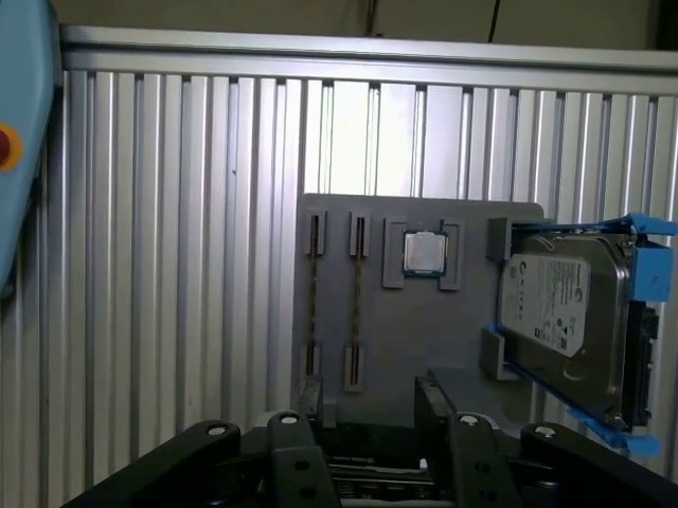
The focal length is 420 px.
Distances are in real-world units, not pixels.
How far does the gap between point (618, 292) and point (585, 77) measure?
0.231 m

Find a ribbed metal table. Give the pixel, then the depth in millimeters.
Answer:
(160, 266), 357 millimeters

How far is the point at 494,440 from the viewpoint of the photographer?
98 mm

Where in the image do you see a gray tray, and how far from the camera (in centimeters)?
[424, 339], 35.4 centimeters

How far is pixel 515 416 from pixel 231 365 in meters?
0.250

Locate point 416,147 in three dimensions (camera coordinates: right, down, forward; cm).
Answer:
(6.5, -9.3, 35.2)

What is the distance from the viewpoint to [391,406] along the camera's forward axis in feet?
1.169

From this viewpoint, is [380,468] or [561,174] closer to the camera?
[380,468]

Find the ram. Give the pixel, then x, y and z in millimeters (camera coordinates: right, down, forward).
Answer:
[357,307], at (15, 41, 351)

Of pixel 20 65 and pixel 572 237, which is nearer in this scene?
pixel 572 237

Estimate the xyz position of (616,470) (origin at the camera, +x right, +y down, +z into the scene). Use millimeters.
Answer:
(59, 45, 89)

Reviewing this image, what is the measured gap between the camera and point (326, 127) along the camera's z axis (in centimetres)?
35.1

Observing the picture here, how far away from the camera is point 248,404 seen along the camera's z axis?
14.30 inches

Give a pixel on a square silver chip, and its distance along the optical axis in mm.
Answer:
(424, 255), 338 mm

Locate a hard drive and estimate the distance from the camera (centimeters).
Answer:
(556, 307), 26.2 centimeters

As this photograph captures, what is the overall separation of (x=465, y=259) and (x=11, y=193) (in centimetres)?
36.1

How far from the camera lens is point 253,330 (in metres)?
0.360

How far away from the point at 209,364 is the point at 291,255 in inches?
4.70

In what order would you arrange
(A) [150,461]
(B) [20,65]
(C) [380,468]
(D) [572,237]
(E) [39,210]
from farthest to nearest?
(E) [39,210] > (B) [20,65] > (C) [380,468] > (D) [572,237] > (A) [150,461]

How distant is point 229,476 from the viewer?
99 millimetres

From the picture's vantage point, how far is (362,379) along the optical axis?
0.356 m

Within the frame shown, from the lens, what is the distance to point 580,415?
0.771 feet
